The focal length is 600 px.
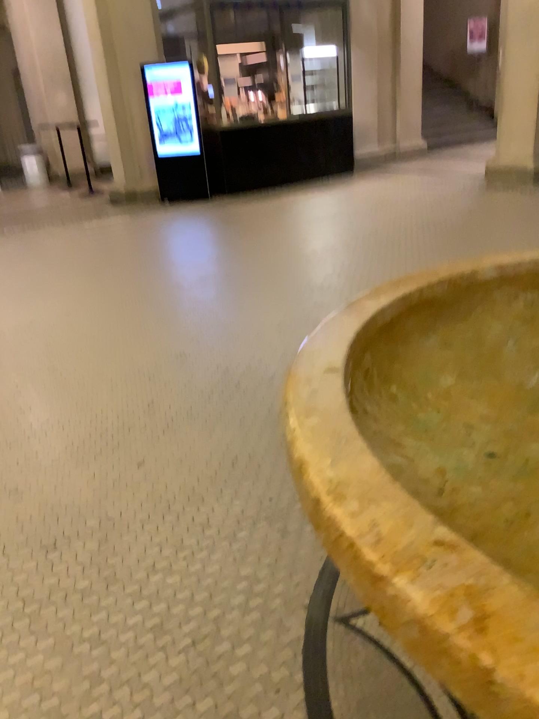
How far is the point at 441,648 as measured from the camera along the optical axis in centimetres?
68

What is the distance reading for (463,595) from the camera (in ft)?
2.32

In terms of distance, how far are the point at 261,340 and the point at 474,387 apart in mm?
2166

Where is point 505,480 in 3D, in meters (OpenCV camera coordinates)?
(0.44, 0.24, 1.12)

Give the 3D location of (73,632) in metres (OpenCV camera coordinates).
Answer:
(-0.55, 0.79, 1.69)

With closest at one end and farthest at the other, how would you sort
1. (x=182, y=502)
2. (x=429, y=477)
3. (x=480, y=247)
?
1. (x=429, y=477)
2. (x=182, y=502)
3. (x=480, y=247)

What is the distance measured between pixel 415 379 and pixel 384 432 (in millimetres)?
250

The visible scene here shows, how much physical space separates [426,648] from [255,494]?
1528 millimetres

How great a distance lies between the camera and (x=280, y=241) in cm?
500

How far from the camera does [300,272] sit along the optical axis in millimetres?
4395

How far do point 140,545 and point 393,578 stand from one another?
143 cm

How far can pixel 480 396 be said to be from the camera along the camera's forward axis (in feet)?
4.48

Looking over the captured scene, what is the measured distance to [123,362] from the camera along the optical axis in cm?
341

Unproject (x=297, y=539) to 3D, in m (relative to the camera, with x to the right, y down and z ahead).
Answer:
(0.10, 0.62, 1.98)

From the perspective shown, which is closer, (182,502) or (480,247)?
(182,502)

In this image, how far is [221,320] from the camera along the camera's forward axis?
381cm

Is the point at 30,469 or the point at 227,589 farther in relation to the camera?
the point at 30,469

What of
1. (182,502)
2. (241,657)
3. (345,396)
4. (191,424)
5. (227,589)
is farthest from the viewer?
(191,424)

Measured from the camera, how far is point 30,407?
300cm

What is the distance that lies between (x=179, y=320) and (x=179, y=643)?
2.49 metres

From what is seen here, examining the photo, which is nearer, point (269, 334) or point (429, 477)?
point (429, 477)

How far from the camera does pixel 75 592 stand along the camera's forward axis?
182 cm

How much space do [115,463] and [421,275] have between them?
1454 mm
